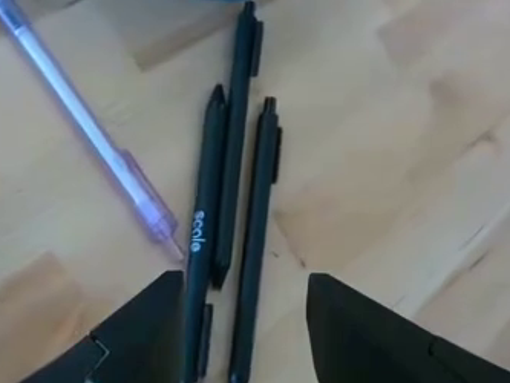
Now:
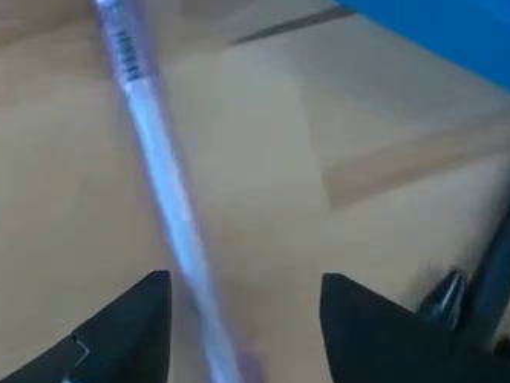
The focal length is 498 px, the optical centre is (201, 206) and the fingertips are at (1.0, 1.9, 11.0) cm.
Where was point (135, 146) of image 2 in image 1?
[30, 63]
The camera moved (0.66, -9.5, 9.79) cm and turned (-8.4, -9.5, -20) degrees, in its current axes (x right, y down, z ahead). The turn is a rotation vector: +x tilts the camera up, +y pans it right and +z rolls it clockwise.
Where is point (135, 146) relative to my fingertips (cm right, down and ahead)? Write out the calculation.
Match in image 1: (30, 63)
Lens distortion: small
Without the rotation = (30, 63) rotated by (8.4, 9.5, 20) degrees = (182, -51)
Disparity in y = -51 - 146 = -197 px
Pixels from centre = -51 - 206 = -257 px
Depth = (focal length × move down - pixels from centre × move ahead) / disparity = (498 × (-9.5) - (-257) × 9.79) / (-197) = (-4731 - (-2516.03)) / (-197) = -2214.97 / (-197) = 11.2 cm
Right of the camera = (x - centre x) × depth / focal length = (135 - 201) × 11.2 / 498 = -1.5 cm
Down from the camera = (y - centre y) × depth / focal length = (146 - 206) × 11.2 / 498 = -1.3 cm
Offset = (right, down, depth) - fingertips = (-1.5, -1.3, 11.2) - (1.0, 1.9, 11.0) = (-2.5, -3.2, 0.2) cm
Is that point where the fingertips would close? no
